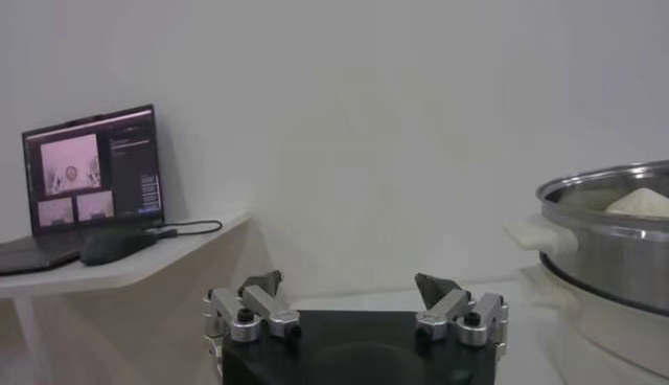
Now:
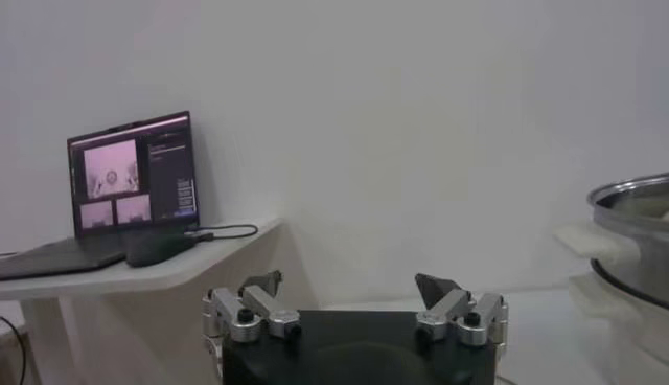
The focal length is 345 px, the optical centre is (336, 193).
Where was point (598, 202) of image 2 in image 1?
[546, 196]
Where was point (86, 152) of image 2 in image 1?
[43, 146]
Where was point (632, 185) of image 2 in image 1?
[579, 180]
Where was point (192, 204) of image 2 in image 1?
[157, 200]
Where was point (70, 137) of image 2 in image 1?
[25, 131]
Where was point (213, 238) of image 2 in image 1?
[177, 234]
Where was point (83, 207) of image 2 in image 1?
[40, 204]
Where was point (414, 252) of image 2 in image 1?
[381, 247]
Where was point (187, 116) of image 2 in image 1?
[151, 110]
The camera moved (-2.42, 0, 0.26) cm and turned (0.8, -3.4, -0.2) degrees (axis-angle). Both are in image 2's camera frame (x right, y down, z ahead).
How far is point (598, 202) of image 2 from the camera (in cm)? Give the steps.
Match in image 1: (546, 196)
Lens distortion: small
Corrected for the turn = (546, 196) rotated by (-0.8, 3.4, 0.2) degrees = (575, 202)
Parallax in x = 575 − 598 = -23 px
Pixels from centre = 575 − 336 = 239 px
Depth = (focal length × move right − pixels from centre × move ahead) ÷ parallax = (345 × (-2.42) − 239 × 0.26) ÷ (-23) = (-834.9 − 62.14) ÷ (-23) = -897.04 ÷ (-23) = 39.0 cm
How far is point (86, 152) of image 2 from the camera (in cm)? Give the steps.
Match in image 1: (43, 146)
Lens distortion: small
Corrected for the turn = (43, 146) rotated by (-0.8, 3.4, 0.2) degrees = (77, 152)
Parallax in x = 77 − 86 = -9 px, too small to triangulate
Depth ≈ 83.9 cm
